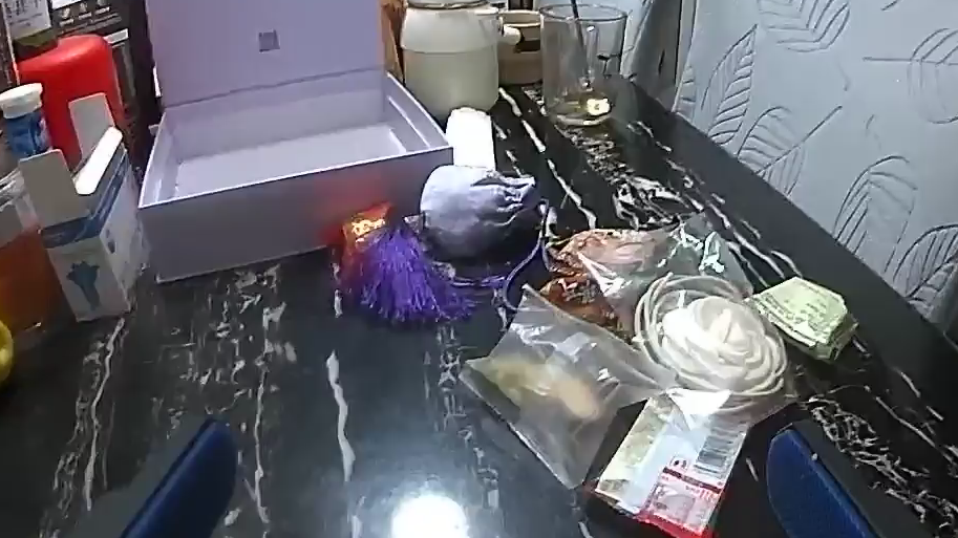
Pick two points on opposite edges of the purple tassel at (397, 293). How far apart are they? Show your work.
Physical size: about 4.9 cm
Edge pixels: (373, 315), (435, 261)
Size in pixels = sqrt((435 - 373)^2 + (315 - 261)^2) = 82 px
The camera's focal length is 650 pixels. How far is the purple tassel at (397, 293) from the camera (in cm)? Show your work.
Depth = focal length * physical size / size in pixels = 650 * 4.9 / 82 = 38.8 cm
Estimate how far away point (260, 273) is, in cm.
41.3
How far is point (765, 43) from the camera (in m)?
0.60
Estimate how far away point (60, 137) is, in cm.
39.7
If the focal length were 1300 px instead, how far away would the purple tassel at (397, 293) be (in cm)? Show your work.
Depth = focal length * physical size / size in pixels = 1300 * 4.9 / 82 = 77.7 cm
